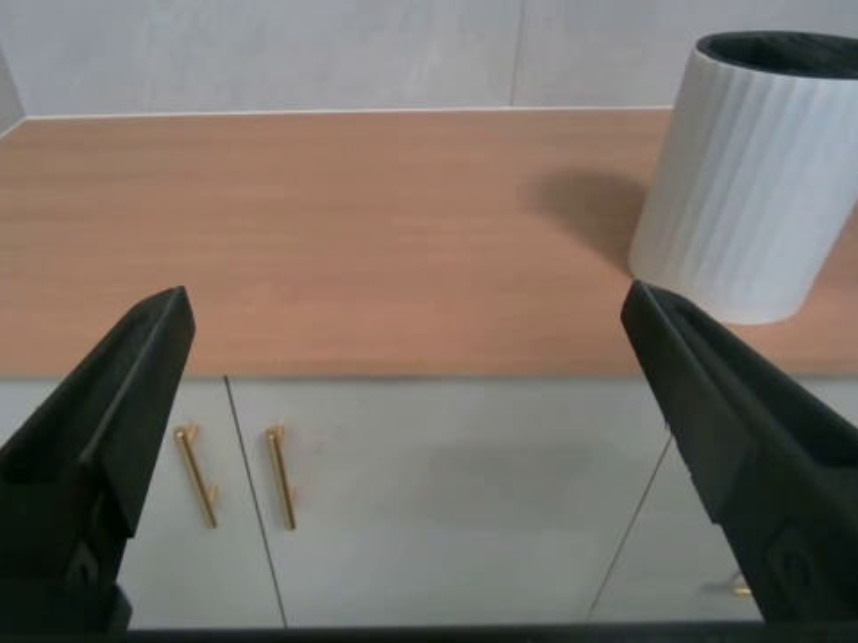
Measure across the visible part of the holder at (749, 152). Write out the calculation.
Real span ≈ 14.5 cm
Opposite edges: (673, 114), (853, 206)
Span in pixels = √((853 - 673)² + (206 - 114)²) = 202 px
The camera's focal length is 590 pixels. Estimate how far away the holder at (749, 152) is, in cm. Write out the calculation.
Distance = focal length × real span / span in pixels = 590 × 14.5 / 202 = 42.4 cm
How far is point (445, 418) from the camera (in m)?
0.520
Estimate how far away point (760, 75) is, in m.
0.389
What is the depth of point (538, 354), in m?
0.462
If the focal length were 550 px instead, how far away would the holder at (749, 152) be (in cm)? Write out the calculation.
Distance = focal length × real span / span in pixels = 550 × 14.5 / 202 = 39.5 cm
